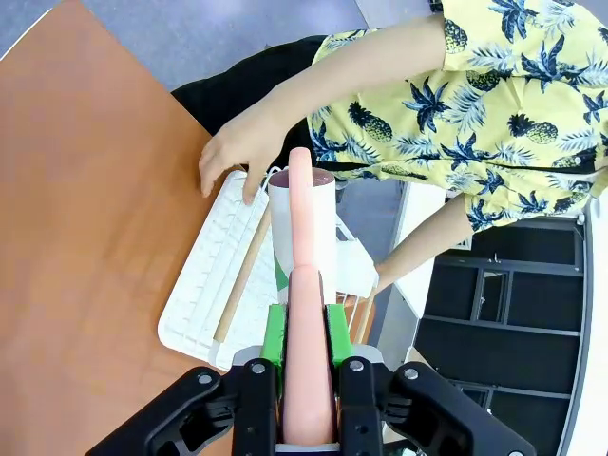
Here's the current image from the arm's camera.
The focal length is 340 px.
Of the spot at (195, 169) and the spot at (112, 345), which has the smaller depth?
The spot at (112, 345).

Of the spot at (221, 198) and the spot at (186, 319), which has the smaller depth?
The spot at (186, 319).

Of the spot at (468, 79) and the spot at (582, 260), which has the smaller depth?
The spot at (468, 79).

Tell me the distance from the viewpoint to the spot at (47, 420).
About 0.308 m.

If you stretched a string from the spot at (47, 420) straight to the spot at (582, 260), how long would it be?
About 5.588 m.

